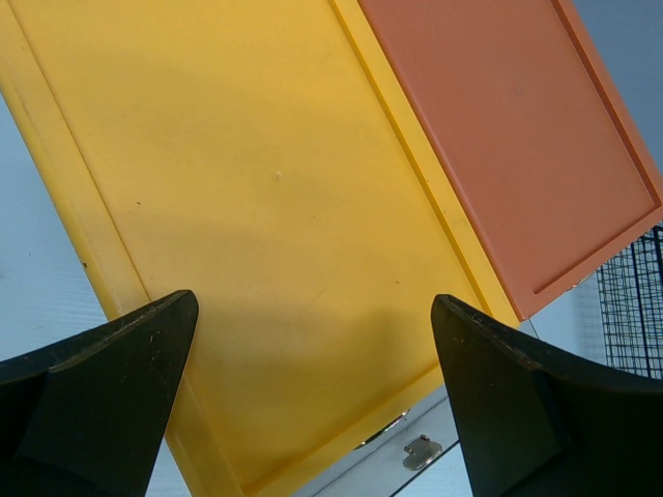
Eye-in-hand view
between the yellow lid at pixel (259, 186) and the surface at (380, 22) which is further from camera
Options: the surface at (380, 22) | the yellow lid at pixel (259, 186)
the surface at (380, 22)

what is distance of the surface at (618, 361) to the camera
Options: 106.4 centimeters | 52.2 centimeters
52.2 centimeters

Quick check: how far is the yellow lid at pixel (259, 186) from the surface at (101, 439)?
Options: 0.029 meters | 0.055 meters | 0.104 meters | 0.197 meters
0.104 meters

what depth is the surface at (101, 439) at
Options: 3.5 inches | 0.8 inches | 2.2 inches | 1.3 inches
3.5 inches

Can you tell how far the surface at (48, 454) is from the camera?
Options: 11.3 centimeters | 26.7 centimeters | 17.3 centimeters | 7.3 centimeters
7.3 centimeters

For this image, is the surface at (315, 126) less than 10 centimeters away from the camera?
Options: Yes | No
No

